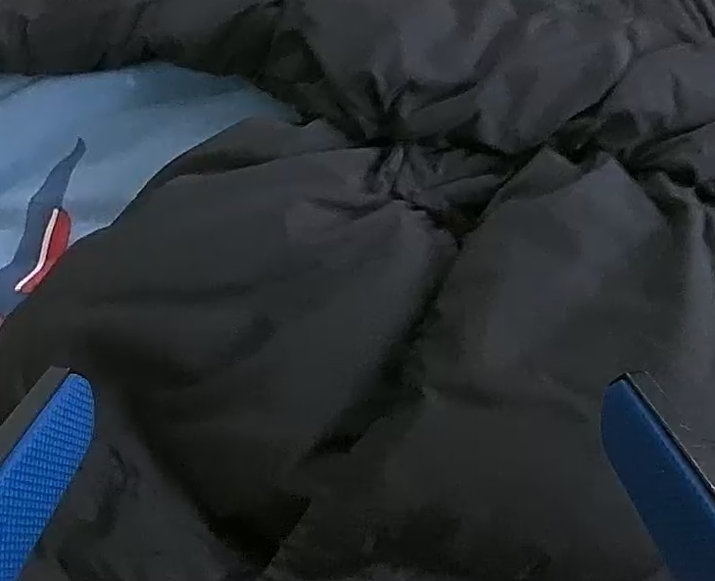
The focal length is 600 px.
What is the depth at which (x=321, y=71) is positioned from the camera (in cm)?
21.4

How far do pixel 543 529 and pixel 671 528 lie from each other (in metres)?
0.060

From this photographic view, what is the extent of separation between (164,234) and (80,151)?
0.139 m

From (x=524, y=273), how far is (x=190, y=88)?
19.6 cm

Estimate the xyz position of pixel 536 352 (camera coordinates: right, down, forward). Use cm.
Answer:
(4.8, 1.7, 15.7)

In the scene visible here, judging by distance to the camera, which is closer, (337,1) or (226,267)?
(226,267)

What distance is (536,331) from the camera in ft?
0.527

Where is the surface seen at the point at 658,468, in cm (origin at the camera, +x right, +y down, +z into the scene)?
(4.9, 3.1, 8.8)

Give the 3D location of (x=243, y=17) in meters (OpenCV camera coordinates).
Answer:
(-0.052, -0.122, 0.249)

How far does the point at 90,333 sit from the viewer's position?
0.167m

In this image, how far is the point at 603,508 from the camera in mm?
138

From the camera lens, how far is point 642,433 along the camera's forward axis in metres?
0.095

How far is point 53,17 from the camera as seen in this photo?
25.9cm

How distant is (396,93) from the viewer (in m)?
0.204

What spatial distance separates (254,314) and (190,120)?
0.144 meters

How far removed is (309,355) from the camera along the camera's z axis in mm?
168

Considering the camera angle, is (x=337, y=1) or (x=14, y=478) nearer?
(x=14, y=478)

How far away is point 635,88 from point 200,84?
202mm

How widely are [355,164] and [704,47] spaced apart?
6.46 inches

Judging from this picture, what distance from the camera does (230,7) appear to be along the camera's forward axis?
249 mm

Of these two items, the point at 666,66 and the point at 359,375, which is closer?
the point at 359,375

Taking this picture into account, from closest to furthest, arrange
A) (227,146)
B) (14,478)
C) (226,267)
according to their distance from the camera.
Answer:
(14,478) < (226,267) < (227,146)

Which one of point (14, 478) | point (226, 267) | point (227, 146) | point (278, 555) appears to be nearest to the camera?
point (14, 478)
